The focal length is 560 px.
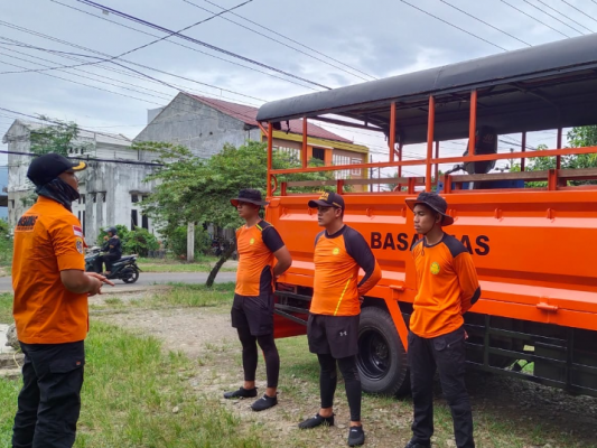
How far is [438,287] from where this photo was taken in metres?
3.56

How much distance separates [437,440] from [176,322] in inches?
237

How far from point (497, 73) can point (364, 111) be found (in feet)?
5.83

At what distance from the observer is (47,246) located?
3079mm

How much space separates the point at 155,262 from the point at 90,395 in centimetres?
1930

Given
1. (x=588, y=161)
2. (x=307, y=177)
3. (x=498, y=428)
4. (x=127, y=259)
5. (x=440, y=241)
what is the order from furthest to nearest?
(x=127, y=259), (x=307, y=177), (x=588, y=161), (x=498, y=428), (x=440, y=241)

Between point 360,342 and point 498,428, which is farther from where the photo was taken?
point 360,342

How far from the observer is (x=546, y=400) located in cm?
515

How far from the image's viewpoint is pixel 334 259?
4206 millimetres

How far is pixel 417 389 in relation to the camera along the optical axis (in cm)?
373

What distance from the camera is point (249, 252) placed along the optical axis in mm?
4846

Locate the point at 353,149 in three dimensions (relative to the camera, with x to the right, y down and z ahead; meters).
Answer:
(2.41, -3.27, 24.34)

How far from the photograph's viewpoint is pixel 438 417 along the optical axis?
4639mm

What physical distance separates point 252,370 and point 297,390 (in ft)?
1.93

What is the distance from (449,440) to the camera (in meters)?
4.13

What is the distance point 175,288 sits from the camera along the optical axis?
1412cm

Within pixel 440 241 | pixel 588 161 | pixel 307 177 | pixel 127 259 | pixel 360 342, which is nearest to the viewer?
pixel 440 241

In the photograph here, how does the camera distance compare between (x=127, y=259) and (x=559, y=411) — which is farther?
(x=127, y=259)

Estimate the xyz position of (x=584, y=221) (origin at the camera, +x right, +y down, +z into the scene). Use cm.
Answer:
(198, -2, 375)

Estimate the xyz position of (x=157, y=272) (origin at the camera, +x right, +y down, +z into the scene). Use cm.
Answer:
(-495, 171, 1990)

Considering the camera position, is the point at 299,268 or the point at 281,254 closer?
the point at 281,254

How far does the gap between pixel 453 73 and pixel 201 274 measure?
1600cm

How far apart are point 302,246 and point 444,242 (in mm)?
2513
